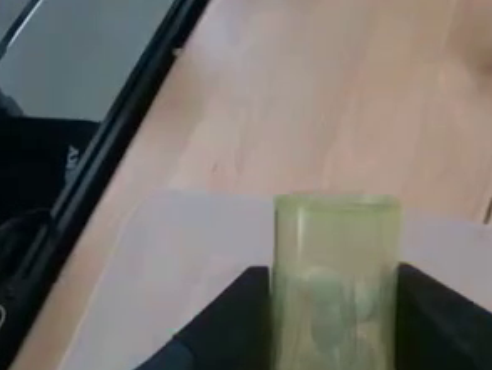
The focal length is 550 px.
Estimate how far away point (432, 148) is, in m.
0.286
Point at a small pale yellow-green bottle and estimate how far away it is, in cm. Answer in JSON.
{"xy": [335, 325], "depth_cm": 8.5}
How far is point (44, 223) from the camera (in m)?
0.339
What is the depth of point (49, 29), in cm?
178.5
